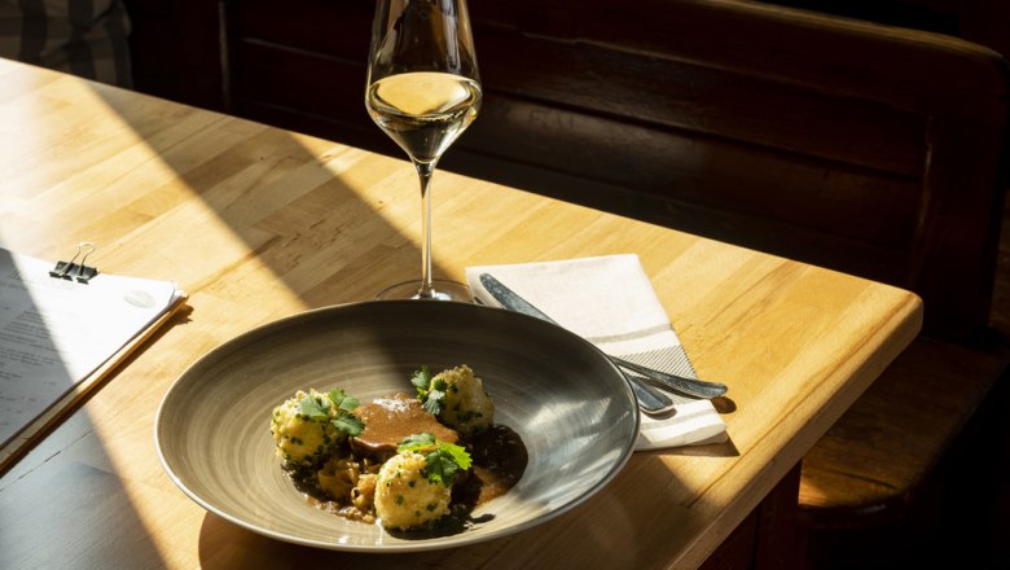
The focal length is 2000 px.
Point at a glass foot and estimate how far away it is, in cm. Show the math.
Pixel: (438, 293)
Edges: (378, 292), (471, 293)
Span in the image = √((471 - 378)² + (293 - 292)²) = 93 px
True span ≈ 6.6 cm
Distance from the camera = focal length × true span / span in the image = 2000 × 6.6 / 93 = 141.9 cm
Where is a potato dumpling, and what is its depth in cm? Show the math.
Pixel: (409, 492)
Edges: (390, 459), (426, 524)
Span in the image = √((426 - 390)² + (524 - 459)²) = 74 px
True span ≈ 4.2 cm
Distance from the camera = focal length × true span / span in the image = 2000 × 4.2 / 74 = 113.5 cm
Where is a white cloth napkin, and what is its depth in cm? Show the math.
Pixel: (614, 329)
Edges: (508, 264), (725, 433)
Span in the image = √((725 - 508)² + (433 - 264)²) = 275 px
True span ≈ 19.3 cm
Distance from the camera = focal length × true span / span in the image = 2000 × 19.3 / 275 = 140.4 cm
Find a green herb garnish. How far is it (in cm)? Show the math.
Pixel: (438, 457)
Edges: (404, 439), (464, 470)
Span in the image = √((464 - 404)² + (470 - 439)²) = 68 px
True span ≈ 3.8 cm
Distance from the camera = focal length × true span / span in the image = 2000 × 3.8 / 68 = 111.8 cm
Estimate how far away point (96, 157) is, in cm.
164.5
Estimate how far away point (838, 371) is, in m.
1.33
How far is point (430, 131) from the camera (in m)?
1.33
